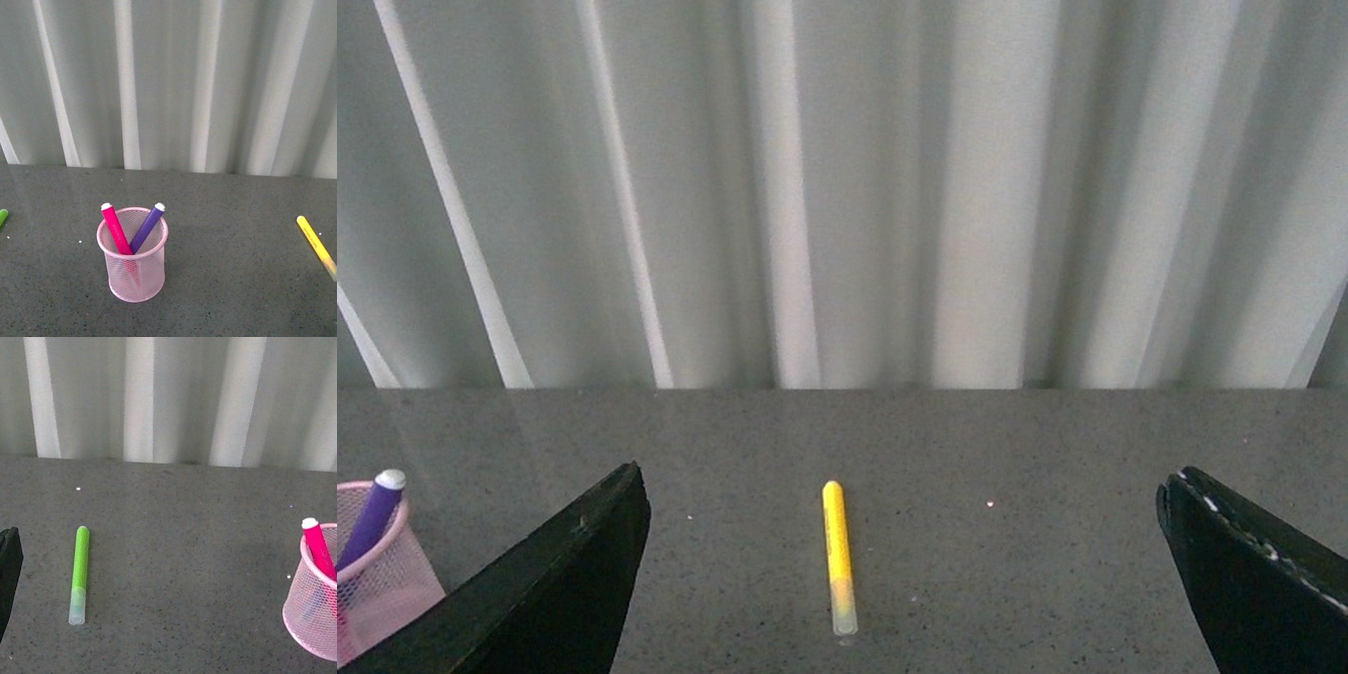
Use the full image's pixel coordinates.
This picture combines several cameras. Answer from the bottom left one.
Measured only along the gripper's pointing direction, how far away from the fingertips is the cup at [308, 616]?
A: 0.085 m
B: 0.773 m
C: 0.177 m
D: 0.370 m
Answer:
C
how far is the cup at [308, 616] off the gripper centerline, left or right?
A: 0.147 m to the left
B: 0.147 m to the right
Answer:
B
